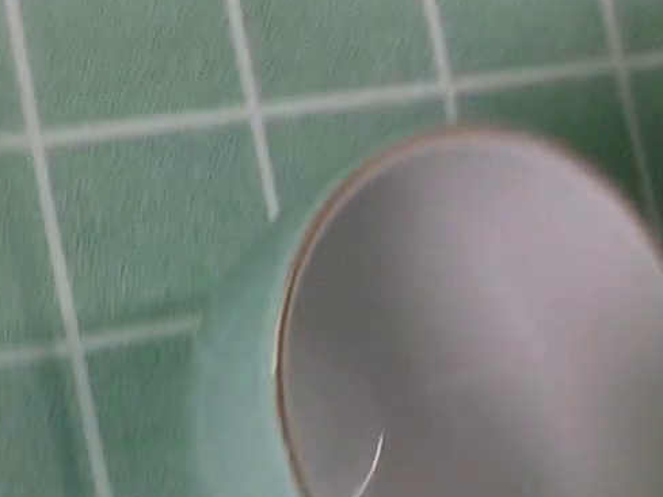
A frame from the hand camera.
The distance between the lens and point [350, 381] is 25.0 centimeters.
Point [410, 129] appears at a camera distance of 27.1 centimeters.
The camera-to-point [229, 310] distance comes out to 21.9 centimeters.
